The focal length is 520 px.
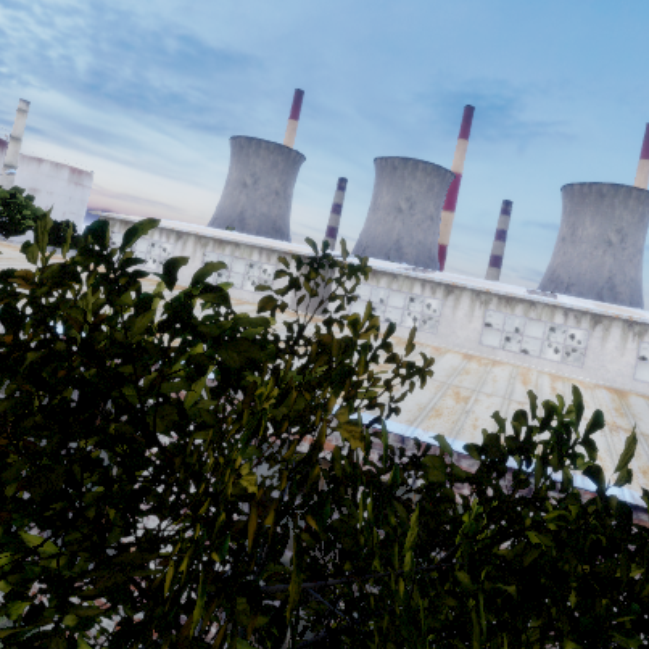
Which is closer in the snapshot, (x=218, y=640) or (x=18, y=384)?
(x=218, y=640)

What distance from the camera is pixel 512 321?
62078mm

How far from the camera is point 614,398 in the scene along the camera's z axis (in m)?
10.6

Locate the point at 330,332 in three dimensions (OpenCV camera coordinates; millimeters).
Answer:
(79, 48, 4493)

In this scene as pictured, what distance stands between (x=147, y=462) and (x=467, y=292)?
27.6m

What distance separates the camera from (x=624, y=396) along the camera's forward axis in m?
10.8

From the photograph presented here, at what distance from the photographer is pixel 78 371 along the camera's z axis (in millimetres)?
2239

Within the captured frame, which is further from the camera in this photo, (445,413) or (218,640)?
(445,413)

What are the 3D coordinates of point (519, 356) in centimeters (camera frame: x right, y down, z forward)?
(1080, 169, 2759)

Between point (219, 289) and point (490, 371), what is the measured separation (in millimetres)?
10181

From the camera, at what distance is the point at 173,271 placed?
2.12 m

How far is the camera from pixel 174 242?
3645 centimetres

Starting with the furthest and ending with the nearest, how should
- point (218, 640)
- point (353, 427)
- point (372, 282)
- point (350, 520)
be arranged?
point (372, 282) → point (350, 520) → point (218, 640) → point (353, 427)

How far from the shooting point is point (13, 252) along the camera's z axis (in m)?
17.6

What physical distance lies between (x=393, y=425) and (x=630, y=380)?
2335cm

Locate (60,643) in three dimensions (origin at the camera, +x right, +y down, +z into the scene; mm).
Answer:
(-1258, 1528, 2843)

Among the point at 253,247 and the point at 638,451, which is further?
the point at 253,247

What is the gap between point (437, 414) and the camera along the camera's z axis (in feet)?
26.8

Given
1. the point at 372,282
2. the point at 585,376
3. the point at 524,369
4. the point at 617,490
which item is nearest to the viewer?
the point at 617,490

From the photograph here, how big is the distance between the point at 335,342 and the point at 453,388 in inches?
325

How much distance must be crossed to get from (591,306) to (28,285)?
97.1 feet

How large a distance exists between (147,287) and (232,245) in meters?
20.1

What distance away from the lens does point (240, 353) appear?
85.6 inches
